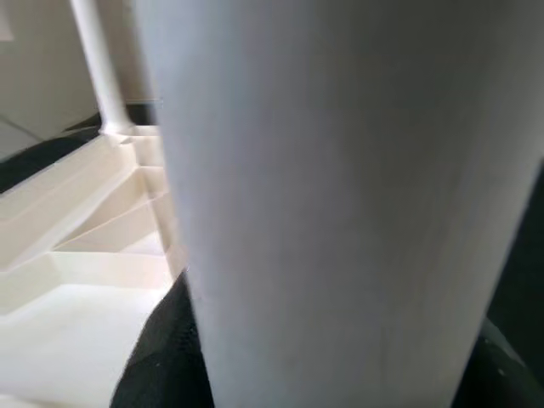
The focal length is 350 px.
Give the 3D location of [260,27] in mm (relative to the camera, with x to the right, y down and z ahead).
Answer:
(-2, -22, 43)

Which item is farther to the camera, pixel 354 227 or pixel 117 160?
pixel 117 160

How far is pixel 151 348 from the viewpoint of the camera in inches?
2.47

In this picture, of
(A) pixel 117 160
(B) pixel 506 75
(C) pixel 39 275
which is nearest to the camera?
(B) pixel 506 75

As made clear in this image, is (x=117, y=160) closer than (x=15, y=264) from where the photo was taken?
No

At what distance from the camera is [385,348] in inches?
2.43

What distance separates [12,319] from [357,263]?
12.20 inches

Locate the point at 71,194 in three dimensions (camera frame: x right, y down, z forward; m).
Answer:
(-0.227, -0.006, 0.386)

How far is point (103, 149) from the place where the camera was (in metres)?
0.477

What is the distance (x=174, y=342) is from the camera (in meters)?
0.063

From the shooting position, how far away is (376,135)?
0.047m

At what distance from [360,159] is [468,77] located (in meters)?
0.017

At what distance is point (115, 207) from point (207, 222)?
35.0 centimetres

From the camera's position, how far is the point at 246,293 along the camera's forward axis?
0.060 meters

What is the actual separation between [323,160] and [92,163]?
0.468 m

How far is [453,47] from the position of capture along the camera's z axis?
43 millimetres

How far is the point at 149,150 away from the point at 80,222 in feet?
0.566

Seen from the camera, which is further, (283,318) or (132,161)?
(132,161)

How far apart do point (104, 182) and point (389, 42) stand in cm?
42.8

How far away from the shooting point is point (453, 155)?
0.048m

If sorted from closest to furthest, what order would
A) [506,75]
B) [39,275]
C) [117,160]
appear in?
[506,75]
[39,275]
[117,160]

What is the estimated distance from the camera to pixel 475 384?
0.212ft

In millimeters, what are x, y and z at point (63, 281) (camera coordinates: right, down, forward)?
(-177, 69, 289)
